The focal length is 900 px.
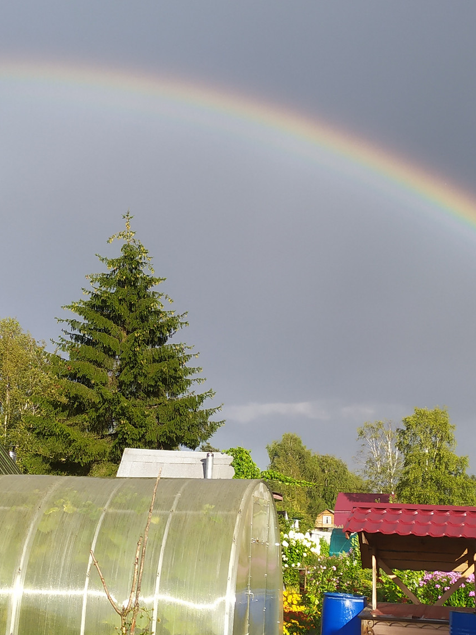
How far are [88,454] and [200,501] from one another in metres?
22.4

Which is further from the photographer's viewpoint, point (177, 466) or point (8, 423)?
point (8, 423)

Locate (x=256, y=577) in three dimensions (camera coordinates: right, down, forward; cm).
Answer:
(25, 370, 1273)

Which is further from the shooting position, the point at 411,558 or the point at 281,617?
the point at 411,558

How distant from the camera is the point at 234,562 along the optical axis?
1125cm

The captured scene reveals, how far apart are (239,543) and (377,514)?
598 centimetres

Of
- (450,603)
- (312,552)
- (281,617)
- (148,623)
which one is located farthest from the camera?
(312,552)

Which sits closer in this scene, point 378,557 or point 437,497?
point 378,557

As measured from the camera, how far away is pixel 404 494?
64758 millimetres

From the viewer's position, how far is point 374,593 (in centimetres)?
1692

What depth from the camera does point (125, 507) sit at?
1212cm

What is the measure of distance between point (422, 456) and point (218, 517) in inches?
2208

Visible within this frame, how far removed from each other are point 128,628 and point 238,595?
616cm

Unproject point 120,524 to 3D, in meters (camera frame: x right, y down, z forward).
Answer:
(-1.58, 2.77, 11.85)

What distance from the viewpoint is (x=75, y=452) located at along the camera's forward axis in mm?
33969

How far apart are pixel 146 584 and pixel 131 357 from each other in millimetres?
25214

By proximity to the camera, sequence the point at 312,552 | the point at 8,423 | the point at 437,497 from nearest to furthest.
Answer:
the point at 312,552, the point at 8,423, the point at 437,497

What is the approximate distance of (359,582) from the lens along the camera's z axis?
64.9 feet

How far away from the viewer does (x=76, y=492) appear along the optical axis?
12.5 m

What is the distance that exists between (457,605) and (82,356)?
70.7 ft

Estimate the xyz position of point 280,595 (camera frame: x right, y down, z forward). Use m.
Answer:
(0.67, 4.48, 14.42)

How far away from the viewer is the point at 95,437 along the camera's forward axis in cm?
3485

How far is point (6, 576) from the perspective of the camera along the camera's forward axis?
37.4ft
